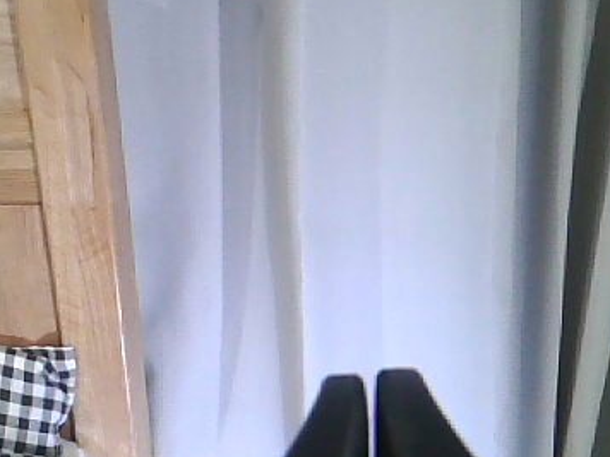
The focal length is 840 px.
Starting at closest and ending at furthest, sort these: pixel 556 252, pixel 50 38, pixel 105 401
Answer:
pixel 50 38 → pixel 105 401 → pixel 556 252

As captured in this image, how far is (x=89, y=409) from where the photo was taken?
888 mm

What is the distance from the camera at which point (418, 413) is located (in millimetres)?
76

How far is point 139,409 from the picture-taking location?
2.980 feet

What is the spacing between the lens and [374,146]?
3.066 feet

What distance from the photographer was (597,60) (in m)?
0.946

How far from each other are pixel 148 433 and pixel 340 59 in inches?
18.16

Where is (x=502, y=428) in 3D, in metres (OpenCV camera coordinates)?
(0.258, 0.261, 1.096)

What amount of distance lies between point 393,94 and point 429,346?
1.041 feet

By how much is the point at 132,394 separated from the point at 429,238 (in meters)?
0.367

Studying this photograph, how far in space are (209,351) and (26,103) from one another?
415mm

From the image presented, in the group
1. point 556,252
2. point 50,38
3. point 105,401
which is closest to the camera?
point 50,38

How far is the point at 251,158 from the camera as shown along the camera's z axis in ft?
3.154

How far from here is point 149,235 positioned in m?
0.994

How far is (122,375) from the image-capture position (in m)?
0.871

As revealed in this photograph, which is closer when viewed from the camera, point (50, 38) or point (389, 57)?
point (50, 38)

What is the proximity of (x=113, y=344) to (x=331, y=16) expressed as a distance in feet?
1.311

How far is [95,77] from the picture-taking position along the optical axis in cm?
73.9

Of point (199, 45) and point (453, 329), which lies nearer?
point (199, 45)

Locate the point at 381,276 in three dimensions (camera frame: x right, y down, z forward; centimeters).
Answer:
(9.0, 5.6, 99.4)

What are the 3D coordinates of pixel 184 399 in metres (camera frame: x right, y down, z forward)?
(-0.149, 0.213, 1.072)

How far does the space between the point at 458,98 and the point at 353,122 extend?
4.59 inches

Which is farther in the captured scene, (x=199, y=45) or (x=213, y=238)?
(x=213, y=238)
